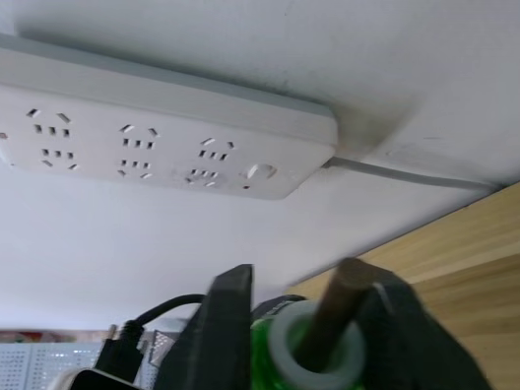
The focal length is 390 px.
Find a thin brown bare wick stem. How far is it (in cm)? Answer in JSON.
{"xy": [330, 314], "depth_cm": 7.4}
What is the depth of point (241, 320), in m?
0.071
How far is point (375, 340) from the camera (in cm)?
7.6
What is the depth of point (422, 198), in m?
0.327
